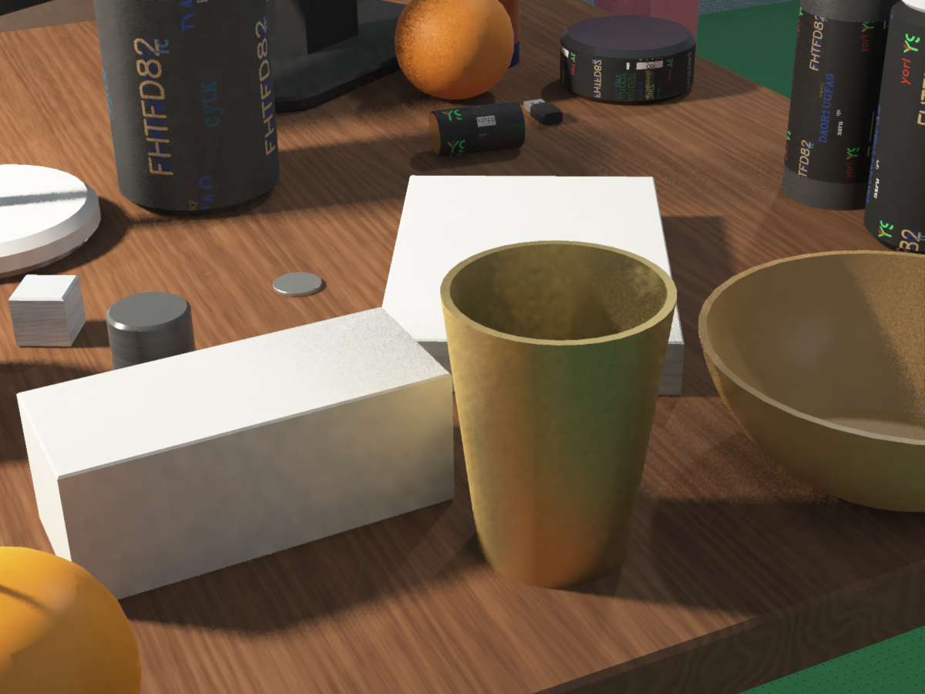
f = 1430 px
Of the two, the box at pixel <239, 449> and the battery at pixel <476, 129>, the farther is the battery.
Of the two, the plug at pixel <543, 112> and the coin at pixel <297, 284>, the farther is the plug.
Of the two, the point at <509, 84> and the point at <368, 473>, the farther is the point at <509, 84>.
Of the two, the point at <817, 243> and the point at <526, 366>, the farther is the point at <817, 243>.
The straight-line distance between the plug at pixel <543, 112> and the point at <817, 243> is 0.215m.
From where the picture was taken, the point at <580, 621> is about 0.454m away.
